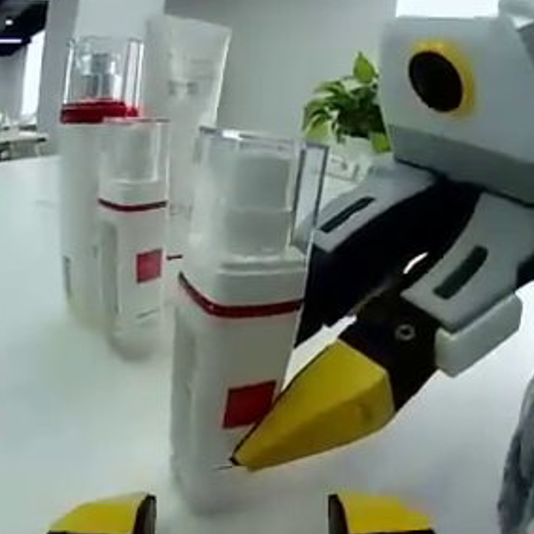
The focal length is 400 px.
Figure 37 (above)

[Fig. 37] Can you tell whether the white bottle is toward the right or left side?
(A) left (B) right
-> A
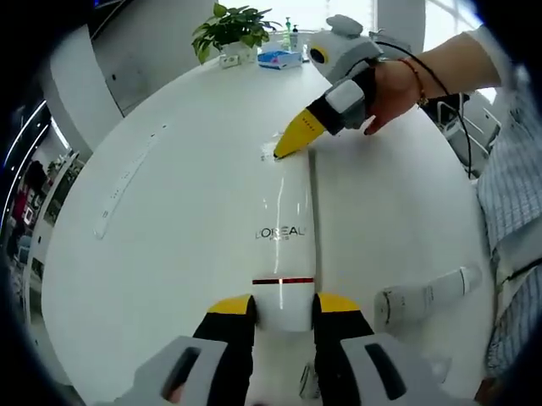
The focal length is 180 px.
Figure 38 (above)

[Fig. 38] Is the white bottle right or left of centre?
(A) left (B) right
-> B
